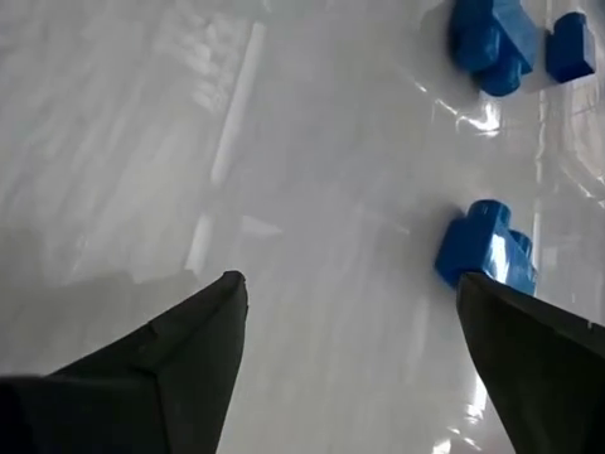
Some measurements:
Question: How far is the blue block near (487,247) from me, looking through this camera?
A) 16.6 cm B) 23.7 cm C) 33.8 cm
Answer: B

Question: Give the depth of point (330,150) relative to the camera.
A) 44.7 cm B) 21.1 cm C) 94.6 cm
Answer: B

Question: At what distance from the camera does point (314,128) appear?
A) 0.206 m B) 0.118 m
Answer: A

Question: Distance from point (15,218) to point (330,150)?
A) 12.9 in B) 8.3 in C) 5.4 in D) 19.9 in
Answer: C

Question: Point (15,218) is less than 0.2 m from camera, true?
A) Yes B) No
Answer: A

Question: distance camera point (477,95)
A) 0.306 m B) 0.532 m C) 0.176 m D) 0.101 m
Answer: A

